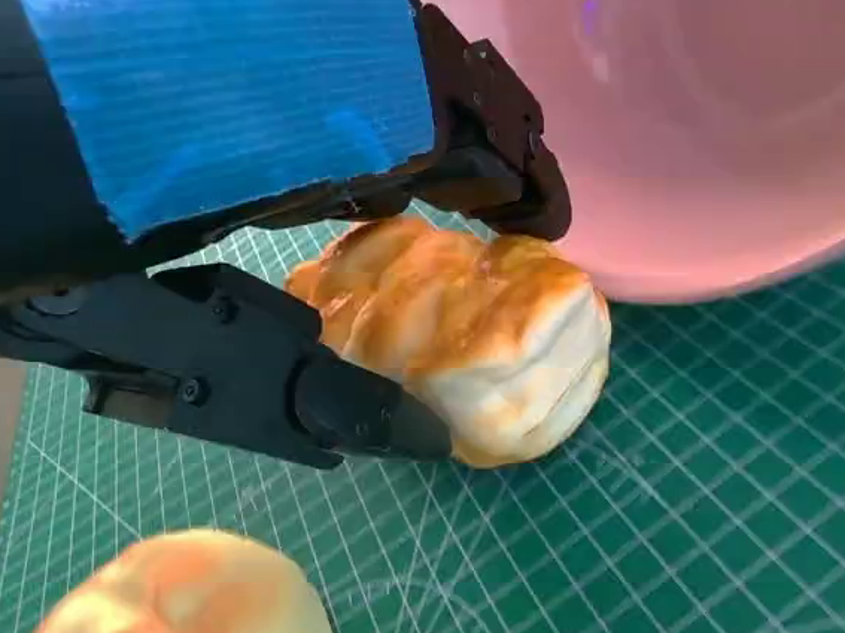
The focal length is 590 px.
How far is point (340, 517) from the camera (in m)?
0.18
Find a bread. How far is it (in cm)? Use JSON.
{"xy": [190, 603], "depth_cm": 12.7}
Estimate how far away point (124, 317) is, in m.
0.07
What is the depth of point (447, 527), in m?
0.16
